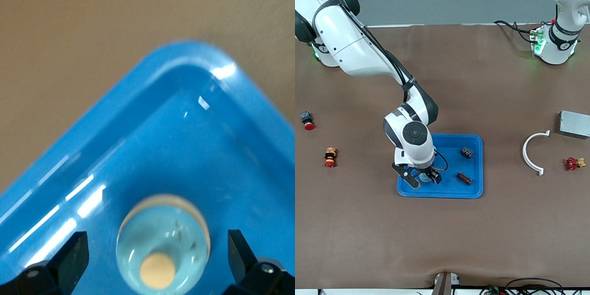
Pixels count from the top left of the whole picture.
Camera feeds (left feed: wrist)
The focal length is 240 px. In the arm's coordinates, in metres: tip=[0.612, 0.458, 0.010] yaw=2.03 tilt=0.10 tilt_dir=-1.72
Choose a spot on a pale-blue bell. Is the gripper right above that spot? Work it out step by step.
Pale-blue bell: at (163, 246)
Spot straight below the gripper: (157, 234)
Gap right in the image ≈ 0.006 m
Gap up in the image ≈ 0.004 m
Image right, in the arm's axes = (cos(yaw), sin(yaw)) = (cos(2.03), sin(2.03)) = (-0.443, 0.896)
Image up, in the arm's axes = (-sin(yaw), cos(yaw)) = (-0.896, -0.443)
Move = gap right × image right + gap up × image up = 0.006 × (-0.443, 0.896) + 0.004 × (-0.896, -0.443) = (-0.006, 0.004) m
New position = tip + move = (0.612, 0.458) + (-0.006, 0.004) = (0.606, 0.462) m
Length of the move = √((-0.006)² + 0.004²) = 0.007 m
Lined up (within 0.02 m)? 0.007 < 0.02, so yes
